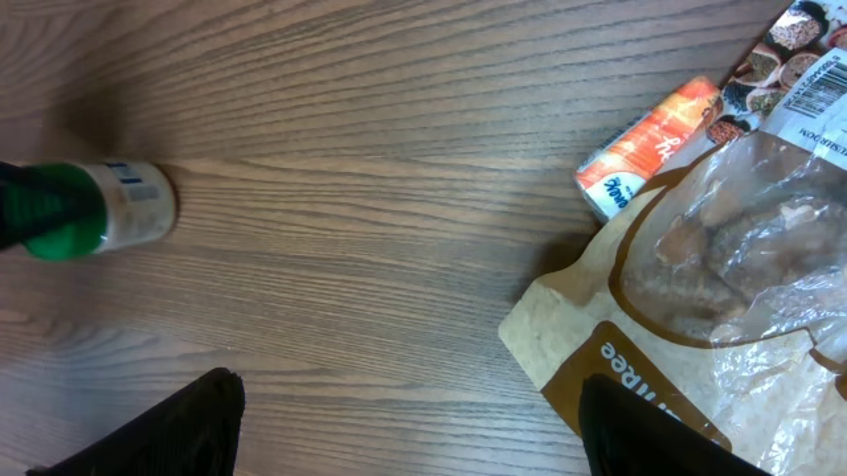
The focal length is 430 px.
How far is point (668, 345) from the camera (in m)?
0.183
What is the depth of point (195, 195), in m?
0.349
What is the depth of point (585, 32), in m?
0.236
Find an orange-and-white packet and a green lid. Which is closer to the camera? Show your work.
Orange-and-white packet: at (622, 165), depth ≈ 22.1 cm
Green lid: at (72, 242), depth ≈ 27.5 cm
Comparison: 22.1 < 27.5
Closer to the camera: orange-and-white packet
